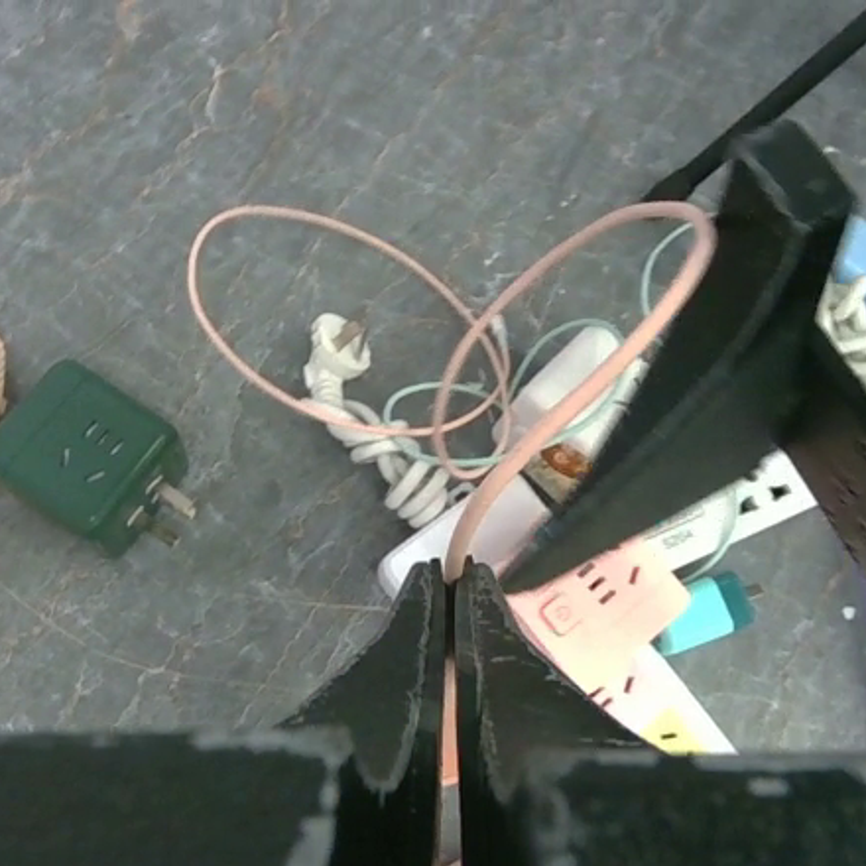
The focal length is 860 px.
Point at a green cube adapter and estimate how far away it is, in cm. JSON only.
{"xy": [83, 451], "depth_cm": 33.2}
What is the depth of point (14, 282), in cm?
40.4
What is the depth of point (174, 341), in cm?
41.2
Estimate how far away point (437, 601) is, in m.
0.121
